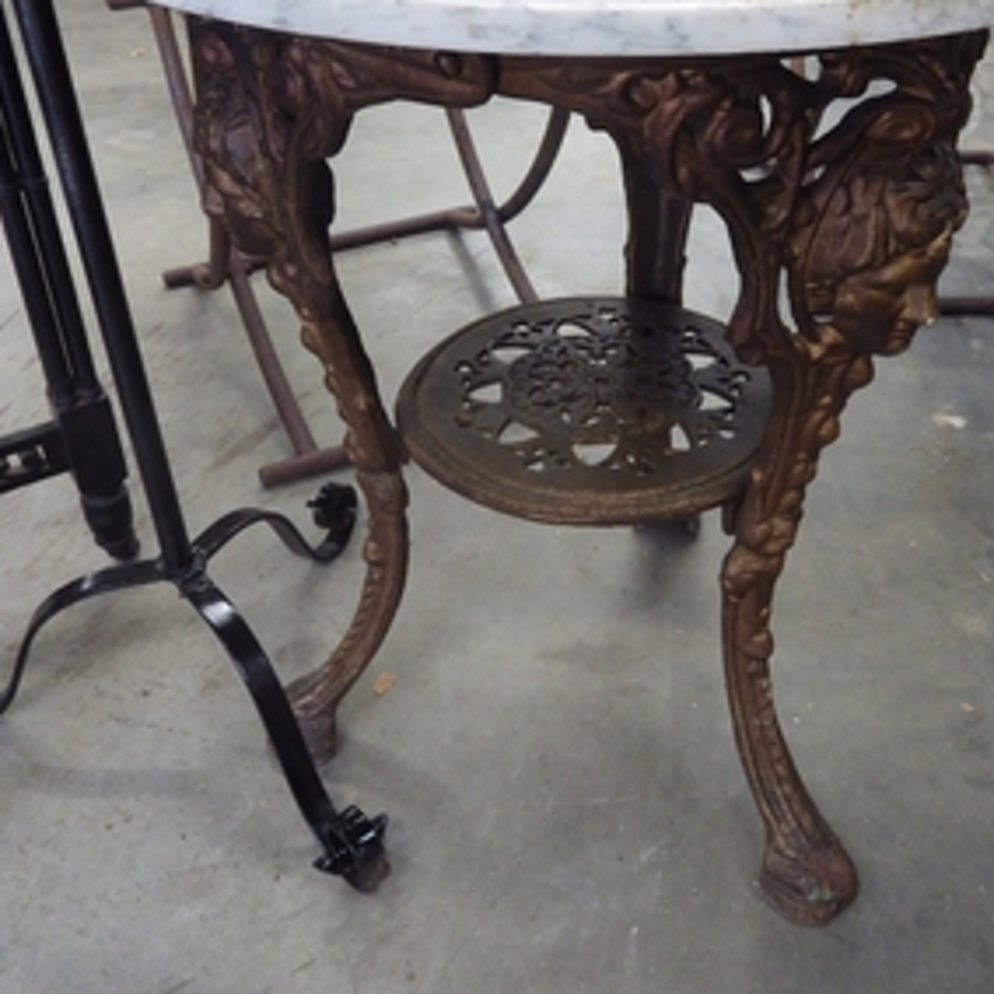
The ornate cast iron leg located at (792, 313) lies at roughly 888mm from the camera.
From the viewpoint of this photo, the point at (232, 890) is 1121mm away.
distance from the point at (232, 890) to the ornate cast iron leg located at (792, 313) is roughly 617mm
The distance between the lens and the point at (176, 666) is 1315mm.
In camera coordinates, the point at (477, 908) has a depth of 1109mm.
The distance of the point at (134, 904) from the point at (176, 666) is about 245mm.
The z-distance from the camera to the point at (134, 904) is 1109mm.
